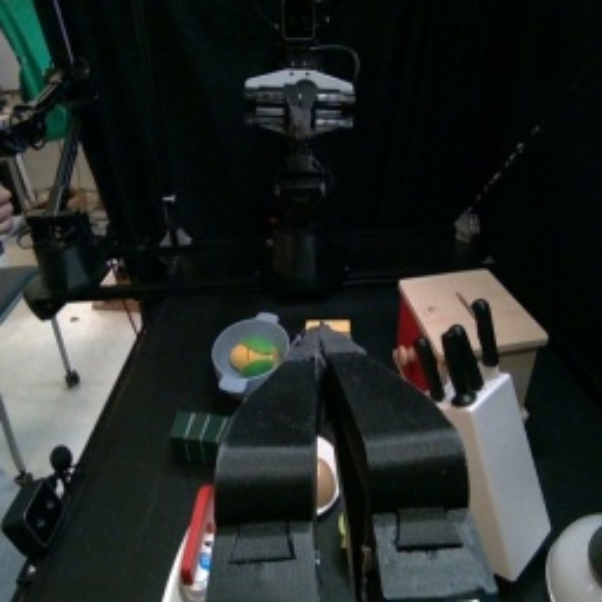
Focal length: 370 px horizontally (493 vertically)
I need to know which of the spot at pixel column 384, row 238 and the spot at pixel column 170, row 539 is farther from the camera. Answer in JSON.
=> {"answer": "spot at pixel column 384, row 238"}
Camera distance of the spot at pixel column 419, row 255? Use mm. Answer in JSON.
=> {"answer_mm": 903}
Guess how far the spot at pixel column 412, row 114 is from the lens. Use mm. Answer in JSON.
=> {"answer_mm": 902}
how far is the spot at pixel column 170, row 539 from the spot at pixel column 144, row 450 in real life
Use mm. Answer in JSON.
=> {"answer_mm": 122}
